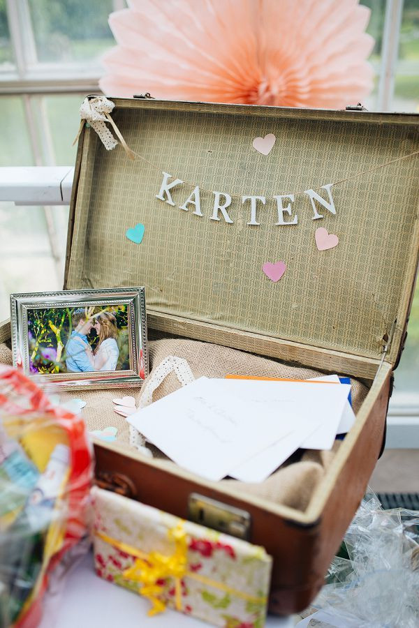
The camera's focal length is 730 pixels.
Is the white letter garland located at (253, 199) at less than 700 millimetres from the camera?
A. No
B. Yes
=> A
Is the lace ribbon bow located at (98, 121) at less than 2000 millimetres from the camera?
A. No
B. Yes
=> B
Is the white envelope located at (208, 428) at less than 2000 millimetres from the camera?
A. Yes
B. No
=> A
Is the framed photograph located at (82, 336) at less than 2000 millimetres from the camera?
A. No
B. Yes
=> B
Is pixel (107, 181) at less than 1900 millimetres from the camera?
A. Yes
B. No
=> A
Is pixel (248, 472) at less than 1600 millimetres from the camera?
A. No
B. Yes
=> B
